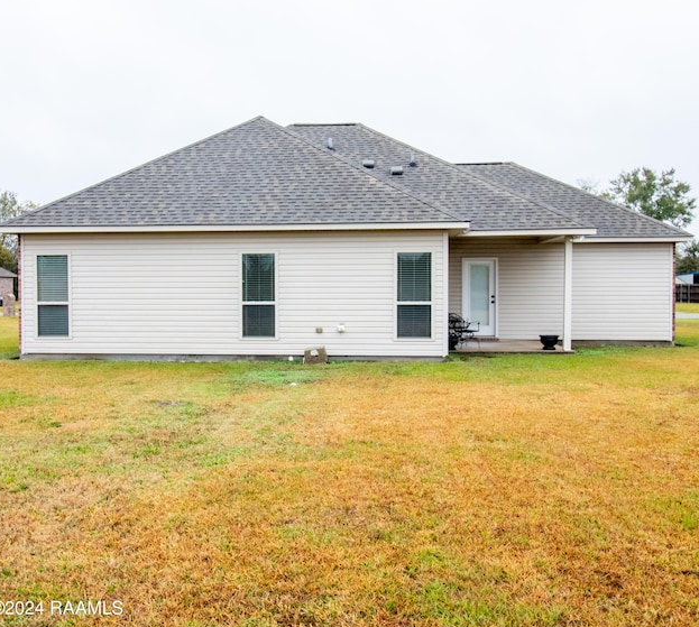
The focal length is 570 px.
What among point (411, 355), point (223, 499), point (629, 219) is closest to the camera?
point (223, 499)

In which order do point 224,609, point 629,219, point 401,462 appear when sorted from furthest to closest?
point 629,219 → point 401,462 → point 224,609

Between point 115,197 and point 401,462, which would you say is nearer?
point 401,462

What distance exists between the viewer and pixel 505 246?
14110 mm

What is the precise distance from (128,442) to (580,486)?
3.84m

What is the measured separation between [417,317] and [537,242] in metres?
4.74

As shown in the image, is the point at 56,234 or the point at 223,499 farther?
the point at 56,234

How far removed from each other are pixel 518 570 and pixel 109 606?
195cm

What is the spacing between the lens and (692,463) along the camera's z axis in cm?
456

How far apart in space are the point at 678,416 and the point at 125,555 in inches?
226

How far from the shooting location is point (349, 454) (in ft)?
15.8

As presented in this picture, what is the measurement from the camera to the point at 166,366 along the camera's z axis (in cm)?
1074

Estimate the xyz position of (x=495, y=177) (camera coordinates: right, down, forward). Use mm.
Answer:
(4175, -3886, 16328)

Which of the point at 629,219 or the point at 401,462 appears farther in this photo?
the point at 629,219

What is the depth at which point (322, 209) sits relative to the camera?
37.1ft

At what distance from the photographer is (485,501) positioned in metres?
3.74

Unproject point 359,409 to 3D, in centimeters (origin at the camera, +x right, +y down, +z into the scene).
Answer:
(12, 112, 663)

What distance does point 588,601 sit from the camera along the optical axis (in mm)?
2581

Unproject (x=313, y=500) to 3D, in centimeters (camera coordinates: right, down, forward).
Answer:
(-24, 124, 376)

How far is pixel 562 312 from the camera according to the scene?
46.4 feet

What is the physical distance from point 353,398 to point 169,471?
10.8 feet

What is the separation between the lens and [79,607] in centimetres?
257

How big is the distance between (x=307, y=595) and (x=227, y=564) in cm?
51
